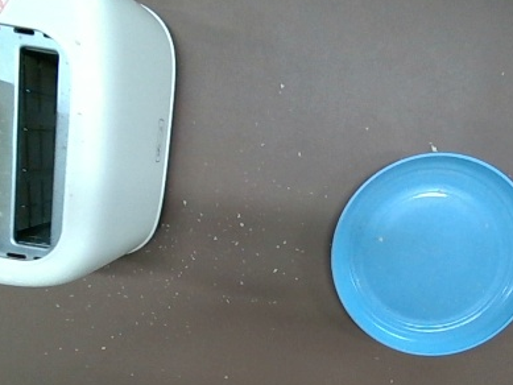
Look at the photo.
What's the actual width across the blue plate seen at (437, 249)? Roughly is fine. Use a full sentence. Measured across, the blue plate seen at (437, 249) comes to 20 centimetres.
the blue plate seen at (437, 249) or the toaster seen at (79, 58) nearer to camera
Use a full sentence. Comparing the blue plate seen at (437, 249) with the toaster seen at (79, 58), the nearer to the camera is the toaster.
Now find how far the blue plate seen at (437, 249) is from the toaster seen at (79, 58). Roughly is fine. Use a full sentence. The distance from the toaster seen at (79, 58) to the blue plate seen at (437, 249) is 35 centimetres.
